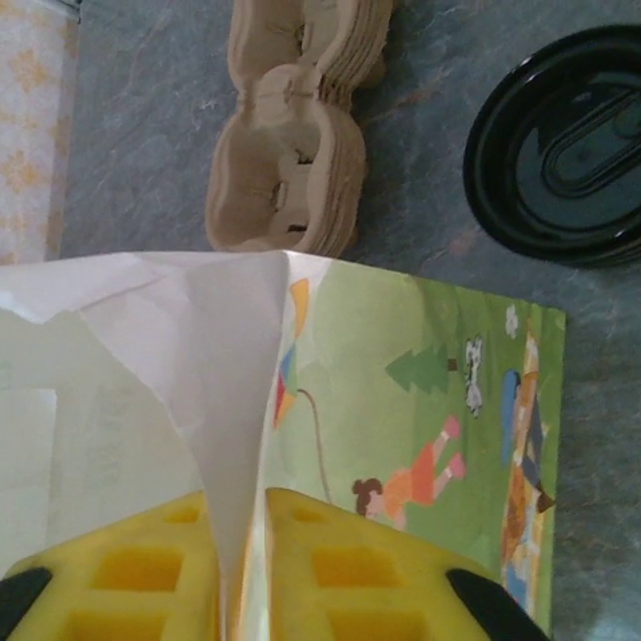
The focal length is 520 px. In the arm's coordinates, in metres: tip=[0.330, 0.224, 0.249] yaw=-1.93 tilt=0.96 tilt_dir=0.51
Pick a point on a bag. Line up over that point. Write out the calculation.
Bag: pixel (410, 366)
Going straight down, the gripper lands at: (600, 423)
Gap right in the picture ≈ -0.006 m
Gap up in the picture ≈ 0.027 m
Picture right, in the arm's axes = (cos(yaw), sin(yaw)) = (cos(-1.93), sin(-1.93)) = (-0.352, -0.936)
Picture up, in the arm's axes = (-sin(yaw), cos(yaw)) = (0.936, -0.352)
Move = gap right × picture right + gap up × picture up = -0.006 × (-0.352, -0.936) + 0.027 × (0.936, -0.352) = (0.027, -0.004) m
Goal = tip + move = (0.330, 0.224) + (0.027, -0.004) = (0.357, 0.220) m
Length of the move = √(0.027² + (-0.004)²) = 0.027 m
Lined up before the move (within 0.02 m)? 0.027 ≥ 0.02, so no
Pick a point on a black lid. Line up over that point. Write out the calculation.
Black lid: pixel (565, 163)
Going straight down, the gripper lands at: (600, 423)
Gap right in the picture ≈ 0.007 m (measured in the arm's xy plane; from this camera angle, the point appears left of the landing spot)
Gap up in the picture ≈ 0.114 m
Picture right, in the arm's axes = (cos(yaw), sin(yaw)) = (cos(-1.93), sin(-1.93)) = (-0.352, -0.936)
Picture up, in the arm's axes = (-sin(yaw), cos(yaw)) = (0.936, -0.352)
Move = gap right × picture right + gap up × picture up = 0.007 × (-0.352, -0.936) + 0.114 × (0.936, -0.352) = (0.104, -0.047) m
Goal = tip + move = (0.330, 0.224) + (0.104, -0.047) = (0.434, 0.177) m
Length of the move = √(0.104² + (-0.047)²) = 0.114 m
Lined up before the move (within 0.02 m)? 0.114 ≥ 0.02, so no
